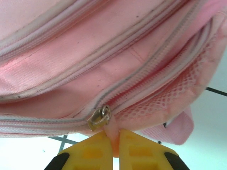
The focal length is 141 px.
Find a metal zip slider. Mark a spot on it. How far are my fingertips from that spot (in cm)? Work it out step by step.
Where the fingertips would meet: pixel (116, 138), depth: about 9.3 cm
Metal zip slider: pixel (99, 117), depth: about 9.9 cm
Forward = object depth - fingertip depth = 9.9 - 9.3 = 0.6 cm
Right of the fingertips: about -1.2 cm
Down from the fingertips: about -1.2 cm
Distance = sqrt(forward^2 + right^2 + down^2) = sqrt(0.6^2 + (-1.2)^2 + (-1.2)^2) = 1.8 cm
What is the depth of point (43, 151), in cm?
14.3
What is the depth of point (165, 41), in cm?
10.5
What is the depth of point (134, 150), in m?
0.070
